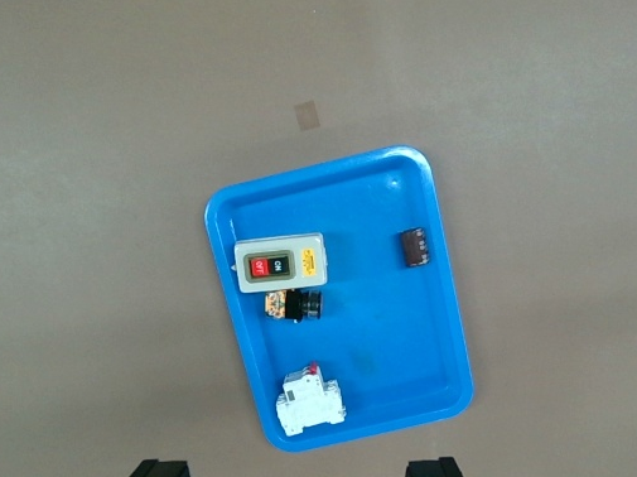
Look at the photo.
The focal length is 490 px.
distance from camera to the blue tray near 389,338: 617 mm.
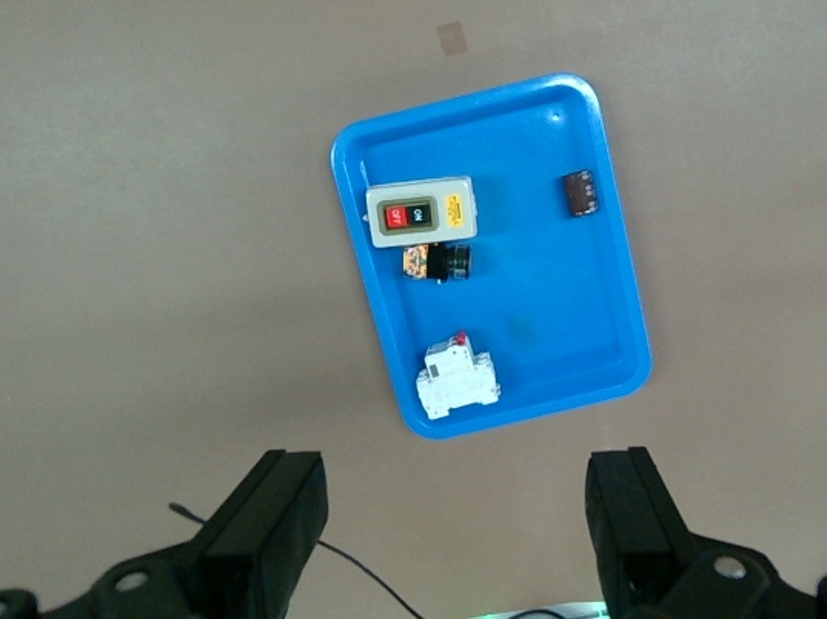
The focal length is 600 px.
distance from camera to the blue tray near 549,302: 632 mm.
